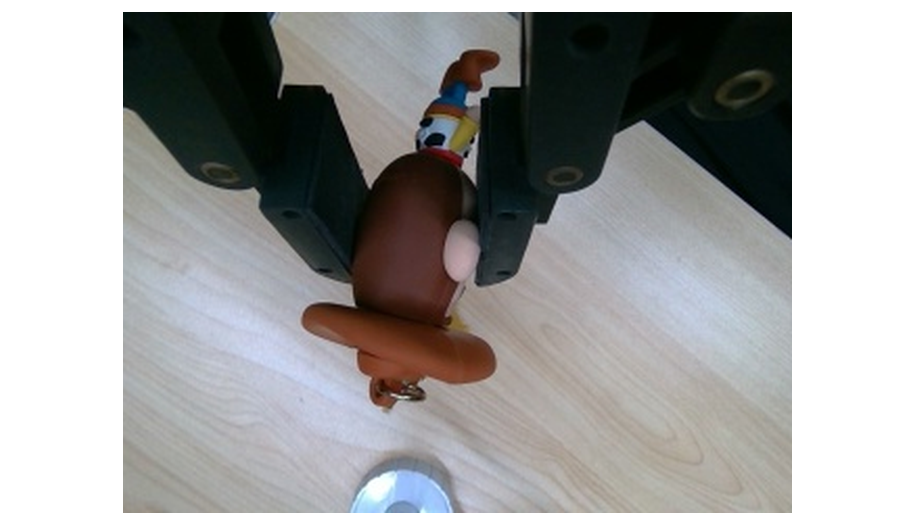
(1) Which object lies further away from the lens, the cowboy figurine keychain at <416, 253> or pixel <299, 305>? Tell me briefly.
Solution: It's pixel <299, 305>.
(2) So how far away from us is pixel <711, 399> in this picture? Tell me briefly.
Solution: I'd estimate 0.270 metres.
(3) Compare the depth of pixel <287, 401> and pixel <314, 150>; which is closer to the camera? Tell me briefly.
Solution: Pixel <314, 150> is nearer.
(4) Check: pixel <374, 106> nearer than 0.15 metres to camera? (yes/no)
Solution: no
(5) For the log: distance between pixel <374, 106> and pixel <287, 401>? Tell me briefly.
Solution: That's roughly 0.182 metres.
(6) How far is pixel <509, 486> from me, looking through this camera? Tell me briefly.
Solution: Roughly 0.268 metres from the viewpoint.
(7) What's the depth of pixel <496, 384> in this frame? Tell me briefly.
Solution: Roughly 0.269 metres from the viewpoint.
